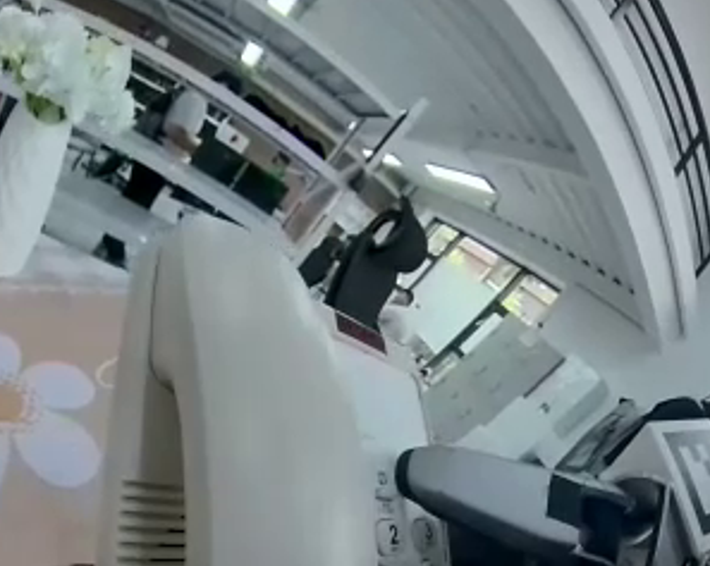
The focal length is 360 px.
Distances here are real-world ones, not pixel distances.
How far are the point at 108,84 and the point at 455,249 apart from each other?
5.574 meters

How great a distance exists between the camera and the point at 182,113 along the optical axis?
2.019 m

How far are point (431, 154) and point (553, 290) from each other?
2.088 m

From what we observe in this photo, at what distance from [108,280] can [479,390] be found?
3.820 m

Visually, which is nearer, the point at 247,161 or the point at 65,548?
the point at 65,548

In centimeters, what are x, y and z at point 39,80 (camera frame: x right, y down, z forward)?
(-20.7, -16.8, 19.4)

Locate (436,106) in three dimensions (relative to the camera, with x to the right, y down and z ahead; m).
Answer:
(0.848, -1.734, 3.727)

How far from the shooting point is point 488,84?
2.880 meters

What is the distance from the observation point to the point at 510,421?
3.293 metres

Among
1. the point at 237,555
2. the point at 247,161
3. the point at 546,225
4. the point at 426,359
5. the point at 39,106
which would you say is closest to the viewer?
the point at 237,555

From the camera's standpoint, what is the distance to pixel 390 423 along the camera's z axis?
0.530 feet

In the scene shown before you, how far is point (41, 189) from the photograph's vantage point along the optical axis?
269mm

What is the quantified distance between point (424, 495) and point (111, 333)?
0.360 meters

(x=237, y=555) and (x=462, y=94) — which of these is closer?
(x=237, y=555)

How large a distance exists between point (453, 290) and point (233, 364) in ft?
17.759

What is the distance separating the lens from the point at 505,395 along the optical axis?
349.6 cm

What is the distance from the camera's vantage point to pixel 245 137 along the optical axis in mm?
5656

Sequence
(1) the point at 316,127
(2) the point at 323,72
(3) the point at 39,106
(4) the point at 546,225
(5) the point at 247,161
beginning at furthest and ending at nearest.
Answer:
1. (1) the point at 316,127
2. (4) the point at 546,225
3. (5) the point at 247,161
4. (2) the point at 323,72
5. (3) the point at 39,106

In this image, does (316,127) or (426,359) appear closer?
(426,359)

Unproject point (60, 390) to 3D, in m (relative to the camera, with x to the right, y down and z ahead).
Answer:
(-0.236, 0.078, 0.219)

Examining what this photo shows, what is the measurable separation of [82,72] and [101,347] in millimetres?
254

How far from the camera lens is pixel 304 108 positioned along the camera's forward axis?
5.908 meters

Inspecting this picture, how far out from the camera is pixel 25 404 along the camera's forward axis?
182 millimetres
